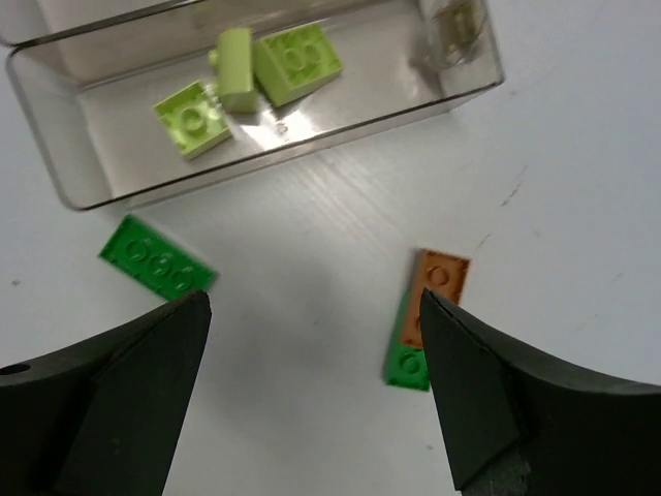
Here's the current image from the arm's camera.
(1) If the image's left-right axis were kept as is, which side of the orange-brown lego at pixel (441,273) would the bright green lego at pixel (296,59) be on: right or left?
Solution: left
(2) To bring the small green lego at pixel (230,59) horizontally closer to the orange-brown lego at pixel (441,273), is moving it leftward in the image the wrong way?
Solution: yes
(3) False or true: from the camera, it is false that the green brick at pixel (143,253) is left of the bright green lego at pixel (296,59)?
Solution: false
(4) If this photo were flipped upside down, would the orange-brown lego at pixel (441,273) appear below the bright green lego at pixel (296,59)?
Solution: no
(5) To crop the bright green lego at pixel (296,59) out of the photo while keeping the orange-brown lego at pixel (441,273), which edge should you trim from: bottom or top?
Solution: top
